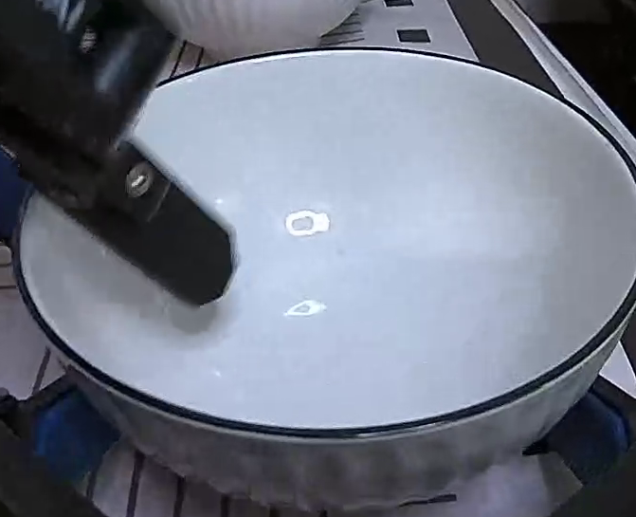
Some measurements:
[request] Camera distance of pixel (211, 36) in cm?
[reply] Depth: 29.7 cm.
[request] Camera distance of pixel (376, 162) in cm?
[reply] Depth: 17.2 cm.
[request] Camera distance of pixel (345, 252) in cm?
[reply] Depth: 17.0 cm.
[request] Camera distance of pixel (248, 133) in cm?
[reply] Depth: 16.6 cm.
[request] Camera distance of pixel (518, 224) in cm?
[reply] Depth: 15.2 cm.
